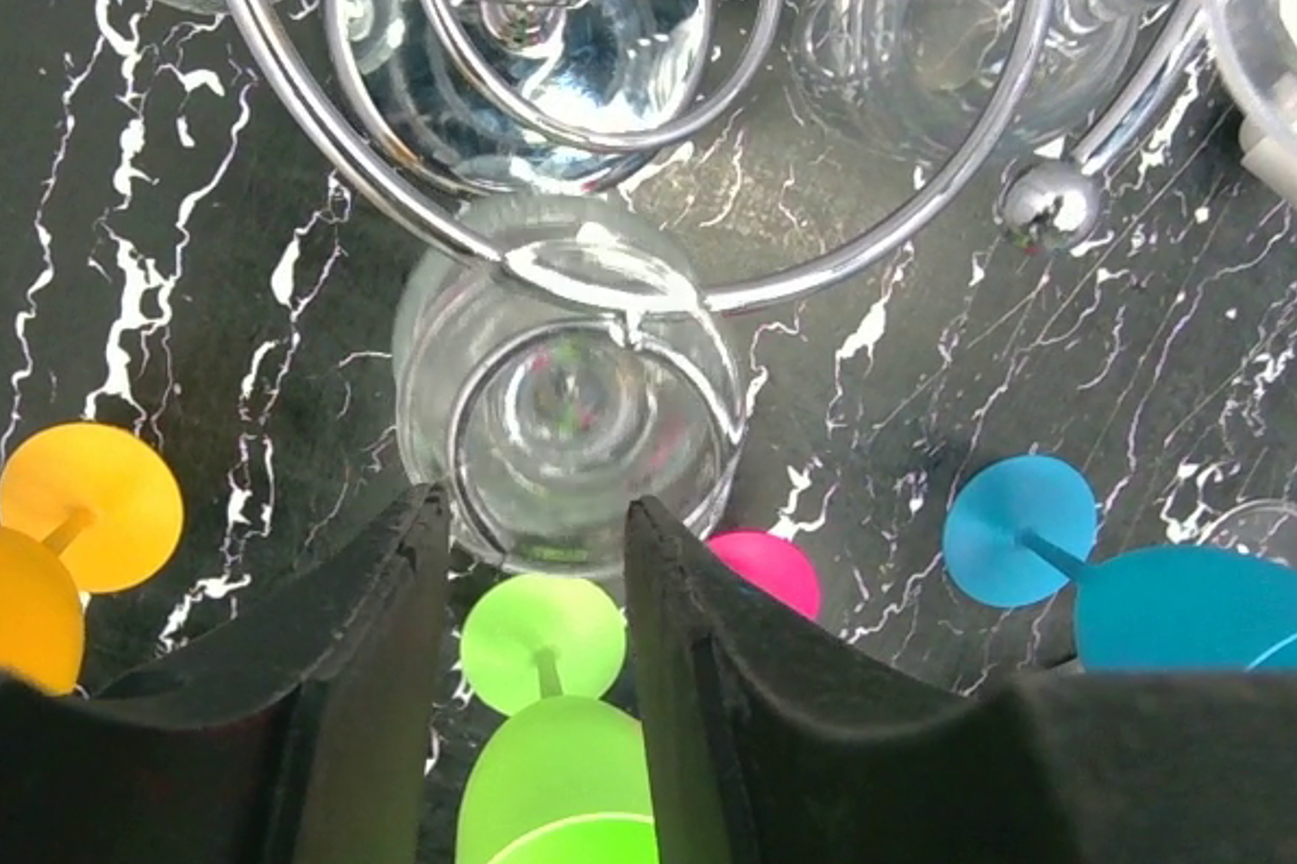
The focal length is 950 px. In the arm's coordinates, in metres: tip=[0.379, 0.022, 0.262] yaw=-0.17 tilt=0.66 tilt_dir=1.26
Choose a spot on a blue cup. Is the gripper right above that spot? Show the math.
Blue cup: at (1182, 606)
Going straight down, the gripper lands at: (530, 504)
Error right in the picture ~ 0.218 m
Error up in the picture ~ -0.080 m
Picture right, in the arm's axes = (cos(yaw), sin(yaw)) = (cos(-0.17), sin(-0.17)) = (0.986, -0.169)
Picture up, in the arm's axes = (-sin(yaw), cos(yaw)) = (0.169, 0.986)
Move = error right * picture right + error up * picture up = 0.218 * (0.986, -0.169) + (-0.080) * (0.169, 0.986) = (0.201, -0.116) m
Goal = tip + move = (0.379, 0.022) + (0.201, -0.116) = (0.580, -0.094) m
Length of the move = sqrt(0.201**2 + (-0.116)**2) = 0.232 m
Lined up (within 0.02 m)? 0.232 >= 0.02, so no
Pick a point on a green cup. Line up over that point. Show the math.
Green cup: at (553, 843)
Going straight down, the gripper lands at: (530, 504)
Error right in the picture ~ 0.013 m
Error up in the picture ~ -0.127 m
Picture right, in the arm's axes = (cos(yaw), sin(yaw)) = (cos(-0.17), sin(-0.17)) = (0.986, -0.169)
Picture up, in the arm's axes = (-sin(yaw), cos(yaw)) = (0.169, 0.986)
Move = error right * picture right + error up * picture up = 0.013 * (0.986, -0.169) + (-0.127) * (0.169, 0.986) = (-0.009, -0.127) m
Goal = tip + move = (0.379, 0.022) + (-0.009, -0.127) = (0.370, -0.105) m
Length of the move = sqrt((-0.009)**2 + (-0.127)**2) = 0.127 m
Lined up already (within 0.02 m)? 0.127 >= 0.02, so no
